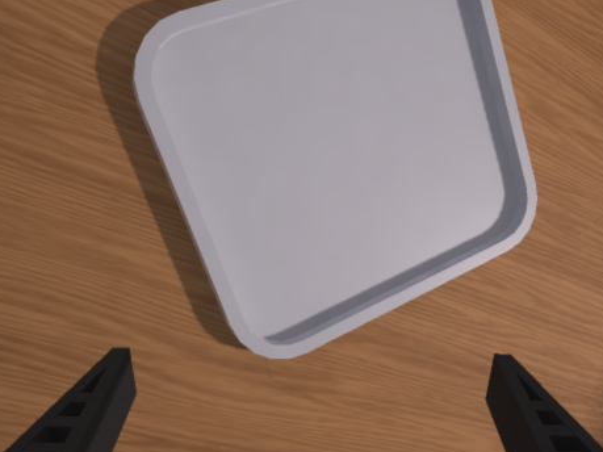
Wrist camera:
(1) What's the camera depth reading for the tray @ 339,142?
1. 0.55m
2. 0.30m
Solution: 2.
(2) Given the surface at 112,151 and the surface at 414,181, return the one farther from the camera.
1. the surface at 112,151
2. the surface at 414,181
Solution: 2.
(3) Let me check the distance from the surface at 65,5 to the tray @ 339,142.
1. 0.04m
2. 0.14m
3. 0.06m
4. 0.09m
Solution: 2.
